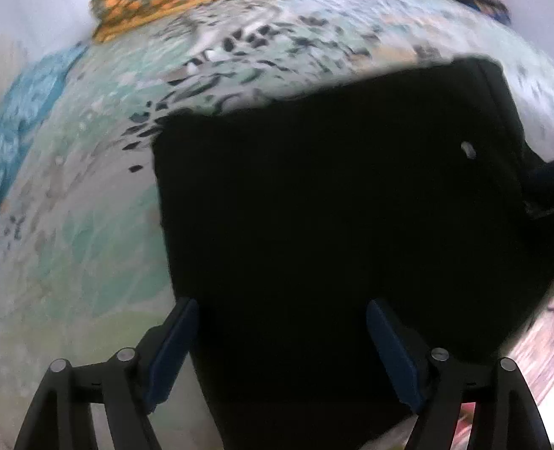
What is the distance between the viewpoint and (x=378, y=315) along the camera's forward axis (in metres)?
0.095

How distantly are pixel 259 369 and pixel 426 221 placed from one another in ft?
0.426

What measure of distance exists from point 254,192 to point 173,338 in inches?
4.49

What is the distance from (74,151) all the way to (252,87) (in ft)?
1.038

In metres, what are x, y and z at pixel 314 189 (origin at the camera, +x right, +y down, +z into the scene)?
(0.025, -0.024, 0.168)

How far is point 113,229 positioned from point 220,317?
0.519 ft

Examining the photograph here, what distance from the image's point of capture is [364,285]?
13.0 cm

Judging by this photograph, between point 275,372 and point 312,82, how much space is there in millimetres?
303

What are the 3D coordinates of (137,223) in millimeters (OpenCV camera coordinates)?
(-127, -2, 212)

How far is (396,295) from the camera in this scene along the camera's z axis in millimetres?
124

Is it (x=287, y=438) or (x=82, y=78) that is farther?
(x=82, y=78)

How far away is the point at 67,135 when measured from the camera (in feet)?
1.190

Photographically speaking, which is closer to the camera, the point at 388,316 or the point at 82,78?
the point at 388,316

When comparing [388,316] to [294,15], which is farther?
[294,15]

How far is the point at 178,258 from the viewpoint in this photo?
16.1 cm

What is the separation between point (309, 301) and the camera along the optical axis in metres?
0.131

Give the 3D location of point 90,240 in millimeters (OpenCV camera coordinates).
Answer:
(-191, 14, 217)

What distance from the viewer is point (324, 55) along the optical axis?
0.320 metres

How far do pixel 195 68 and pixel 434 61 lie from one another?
1.261ft

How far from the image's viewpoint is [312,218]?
0.157 meters

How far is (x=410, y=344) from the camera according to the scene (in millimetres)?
69

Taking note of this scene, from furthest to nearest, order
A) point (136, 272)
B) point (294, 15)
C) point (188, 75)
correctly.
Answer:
point (294, 15)
point (188, 75)
point (136, 272)

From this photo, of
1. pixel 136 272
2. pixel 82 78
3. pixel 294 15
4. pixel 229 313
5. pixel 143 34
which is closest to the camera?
pixel 229 313
